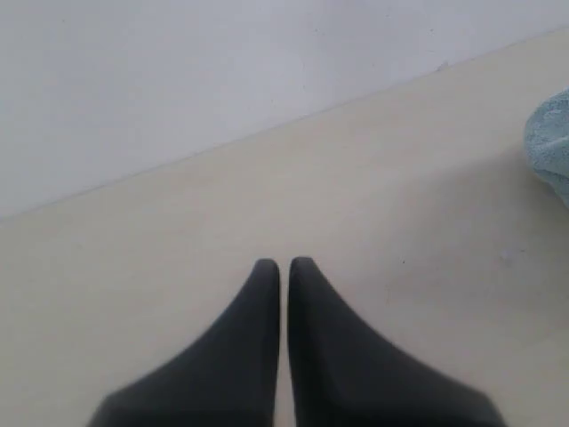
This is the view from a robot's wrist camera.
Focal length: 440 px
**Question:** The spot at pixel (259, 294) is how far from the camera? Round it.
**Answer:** around 4 inches

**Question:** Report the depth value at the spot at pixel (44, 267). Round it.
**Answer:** around 21 inches

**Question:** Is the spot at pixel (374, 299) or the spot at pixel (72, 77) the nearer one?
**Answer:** the spot at pixel (374, 299)

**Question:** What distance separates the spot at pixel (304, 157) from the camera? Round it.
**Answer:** around 23 inches

